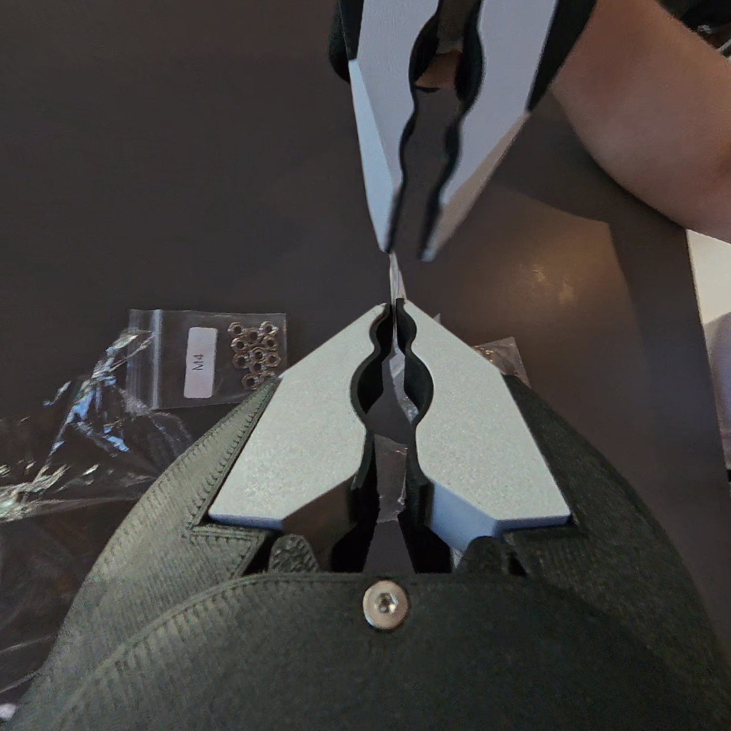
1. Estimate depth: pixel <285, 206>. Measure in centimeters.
~19.4 cm
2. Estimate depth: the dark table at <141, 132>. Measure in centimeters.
~17.6 cm
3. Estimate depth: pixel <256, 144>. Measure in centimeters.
~19.5 cm
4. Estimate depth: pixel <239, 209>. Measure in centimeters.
~18.5 cm
